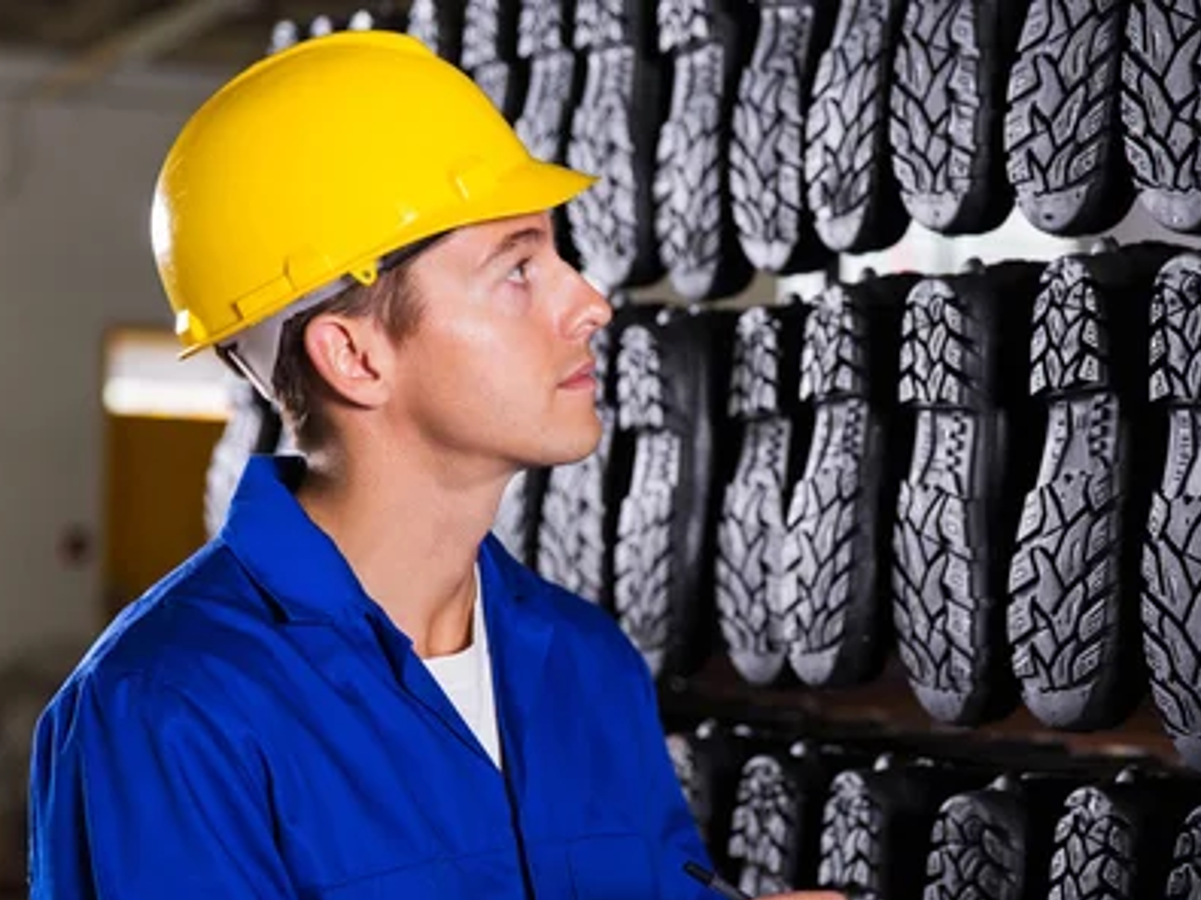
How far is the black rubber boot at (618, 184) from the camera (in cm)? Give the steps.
Endpoints: (613, 46), (612, 293)
True size ≈ 31.4 cm
Size in the image = sqrt((613 - 612)^2 + (293 - 46)^2) = 247 px
Focal length ≈ 2210 px
Depth = focal length * true size / size in the image = 2210 * 31.4 / 247 = 280.9 cm
